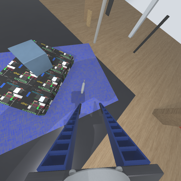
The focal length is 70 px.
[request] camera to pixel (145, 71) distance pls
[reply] 161.8 cm
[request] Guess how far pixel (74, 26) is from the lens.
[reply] 165.1 cm
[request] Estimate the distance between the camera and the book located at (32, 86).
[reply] 18.5 cm
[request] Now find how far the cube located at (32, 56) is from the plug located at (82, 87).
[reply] 15.6 cm
